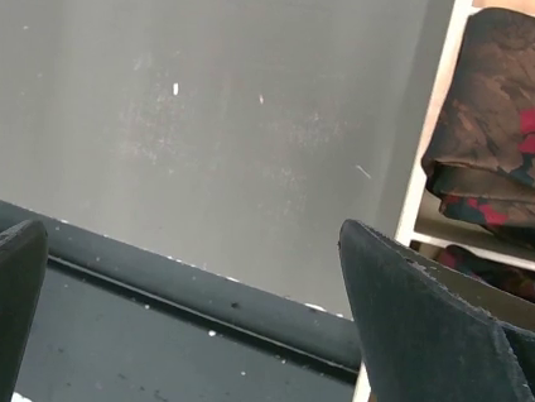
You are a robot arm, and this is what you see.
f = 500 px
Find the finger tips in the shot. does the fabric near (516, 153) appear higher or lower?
higher
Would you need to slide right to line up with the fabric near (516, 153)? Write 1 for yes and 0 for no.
1
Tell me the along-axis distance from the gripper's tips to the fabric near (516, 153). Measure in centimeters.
4.6 cm
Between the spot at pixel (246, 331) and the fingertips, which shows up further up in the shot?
the fingertips
